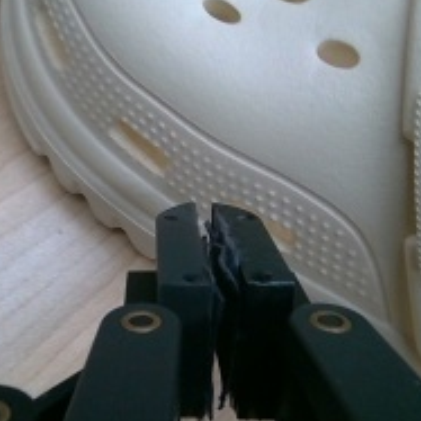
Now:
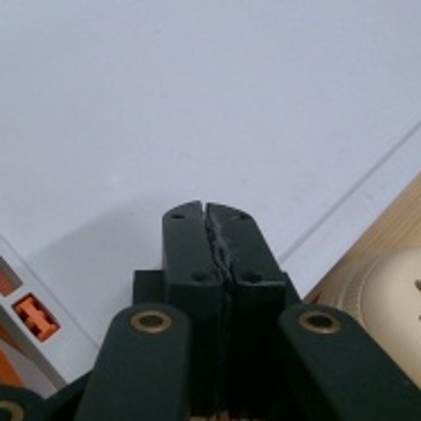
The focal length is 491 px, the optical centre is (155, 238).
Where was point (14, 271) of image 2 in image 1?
out of view
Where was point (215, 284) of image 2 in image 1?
on the gripper
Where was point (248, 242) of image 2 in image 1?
on the gripper
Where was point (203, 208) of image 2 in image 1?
on the gripper
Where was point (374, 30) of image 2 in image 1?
out of view
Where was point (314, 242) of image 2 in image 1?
out of view
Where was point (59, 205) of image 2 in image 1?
out of view
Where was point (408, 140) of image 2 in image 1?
out of view
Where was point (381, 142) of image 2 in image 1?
out of view
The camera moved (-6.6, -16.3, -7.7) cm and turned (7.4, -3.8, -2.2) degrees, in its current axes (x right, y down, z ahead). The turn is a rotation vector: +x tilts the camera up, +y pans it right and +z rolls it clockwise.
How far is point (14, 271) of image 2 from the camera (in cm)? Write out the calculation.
Same point in image 1: out of view, so can't triangulate
Depth by eye ≈ 10.0 cm
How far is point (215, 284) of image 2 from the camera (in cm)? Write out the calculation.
Same point in image 1: it moves with the camera, so can't triangulate
Depth by eye ≈ 7.7 cm
